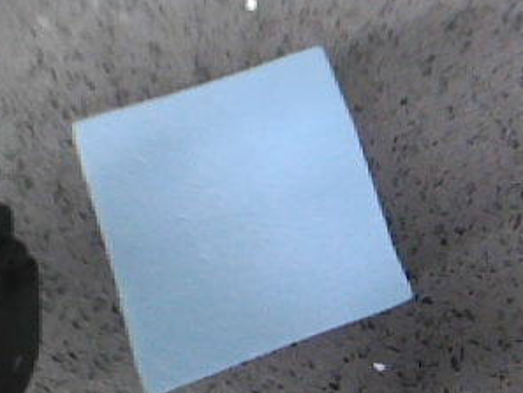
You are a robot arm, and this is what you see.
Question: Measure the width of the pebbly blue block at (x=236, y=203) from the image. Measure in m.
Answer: The pebbly blue block at (x=236, y=203): about 0.06 m.

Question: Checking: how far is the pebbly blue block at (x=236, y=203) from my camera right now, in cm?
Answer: The camera is 18 cm from the pebbly blue block at (x=236, y=203).

